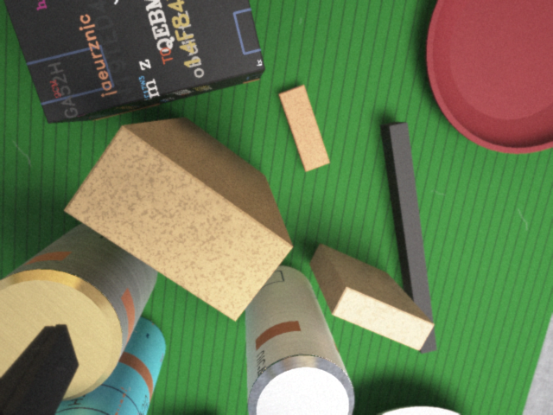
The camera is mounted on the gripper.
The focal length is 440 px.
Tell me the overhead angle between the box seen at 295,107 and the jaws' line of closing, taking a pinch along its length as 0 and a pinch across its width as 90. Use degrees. about 70 degrees
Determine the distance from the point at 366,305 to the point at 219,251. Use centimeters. about 13.4 centimeters
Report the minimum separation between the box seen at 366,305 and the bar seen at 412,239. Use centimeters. about 1.1 centimeters
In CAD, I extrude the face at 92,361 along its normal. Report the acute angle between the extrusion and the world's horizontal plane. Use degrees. about 90 degrees
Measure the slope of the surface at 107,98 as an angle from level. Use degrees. about 0 degrees
